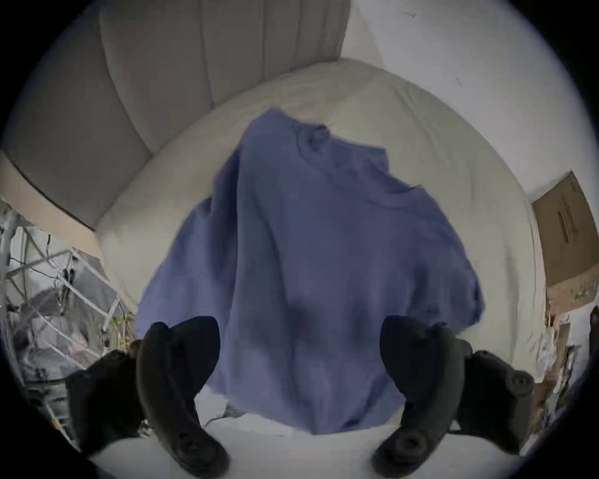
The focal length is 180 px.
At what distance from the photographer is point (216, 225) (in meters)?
0.170

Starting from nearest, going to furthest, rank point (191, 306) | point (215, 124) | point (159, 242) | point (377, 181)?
point (191, 306) → point (159, 242) → point (377, 181) → point (215, 124)

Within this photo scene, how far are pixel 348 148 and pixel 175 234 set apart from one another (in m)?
0.258

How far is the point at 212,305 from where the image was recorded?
14.5cm

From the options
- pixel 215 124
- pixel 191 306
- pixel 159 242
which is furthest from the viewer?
pixel 215 124

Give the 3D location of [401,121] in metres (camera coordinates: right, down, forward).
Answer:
(0.229, -0.268, 0.300)

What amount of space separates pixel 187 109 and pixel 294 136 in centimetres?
20.0

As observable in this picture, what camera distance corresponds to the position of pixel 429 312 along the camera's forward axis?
15.1 cm

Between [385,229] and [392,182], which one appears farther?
[392,182]

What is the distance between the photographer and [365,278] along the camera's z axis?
0.548 feet

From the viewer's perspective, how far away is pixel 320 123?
258 mm

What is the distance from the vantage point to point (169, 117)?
0.186 m

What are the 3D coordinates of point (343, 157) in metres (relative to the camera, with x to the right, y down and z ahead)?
(0.061, -0.114, 0.223)

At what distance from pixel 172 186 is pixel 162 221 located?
0.053 metres

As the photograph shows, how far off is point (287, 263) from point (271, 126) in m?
0.213

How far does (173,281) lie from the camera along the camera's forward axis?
0.153 m

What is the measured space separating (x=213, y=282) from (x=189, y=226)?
7.3cm

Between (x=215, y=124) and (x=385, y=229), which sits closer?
(x=385, y=229)

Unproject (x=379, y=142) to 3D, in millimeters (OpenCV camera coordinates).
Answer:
(136, -167, 254)

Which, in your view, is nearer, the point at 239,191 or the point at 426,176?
the point at 239,191

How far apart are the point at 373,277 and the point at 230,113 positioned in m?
0.353

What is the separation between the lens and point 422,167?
0.805 ft

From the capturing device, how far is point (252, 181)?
0.190 metres
